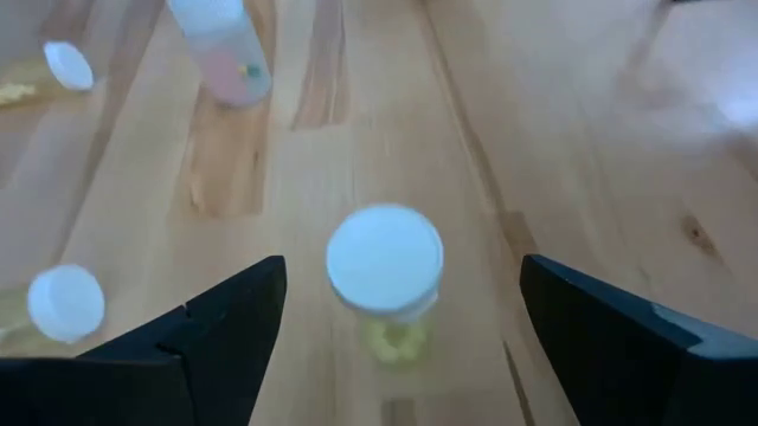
For alignment with the white-capped bottle at (214, 19), would you move the gripper left or right?
Left.

Sideways adjustment for the pale yellowish medicine bottle at (385, 253)?
Left: 0.008 meters.

How much farther forward along the approach axis is the white-capped bottle at (214, 19) than the fingertips?
~0.099 meters.

From where this photo was taken, how far away is the pale yellowish medicine bottle at (385, 253)?
~0.091 meters.

